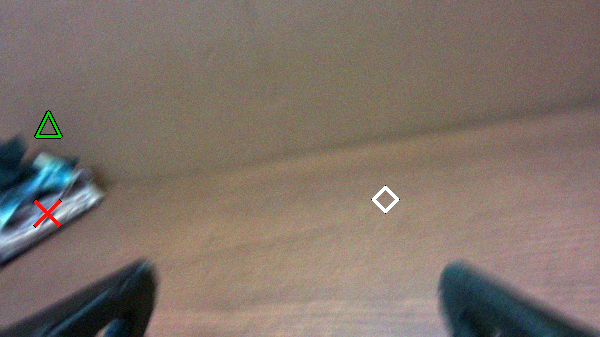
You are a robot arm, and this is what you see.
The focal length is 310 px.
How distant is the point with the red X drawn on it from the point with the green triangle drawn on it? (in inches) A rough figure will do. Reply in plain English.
The distance is about 8 inches.
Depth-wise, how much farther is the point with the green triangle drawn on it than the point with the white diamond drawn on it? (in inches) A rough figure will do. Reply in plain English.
My estimate is 9 inches.
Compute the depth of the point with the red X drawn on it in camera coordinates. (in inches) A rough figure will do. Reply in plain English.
Depth: 23 inches.
